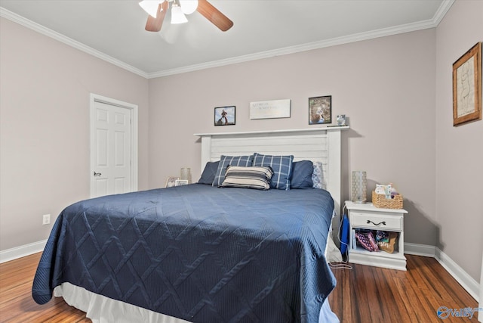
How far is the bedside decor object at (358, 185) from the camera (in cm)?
274.0
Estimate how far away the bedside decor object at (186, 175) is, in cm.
376.0
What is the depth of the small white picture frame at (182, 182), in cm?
367.6
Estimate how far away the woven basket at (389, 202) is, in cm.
248.0
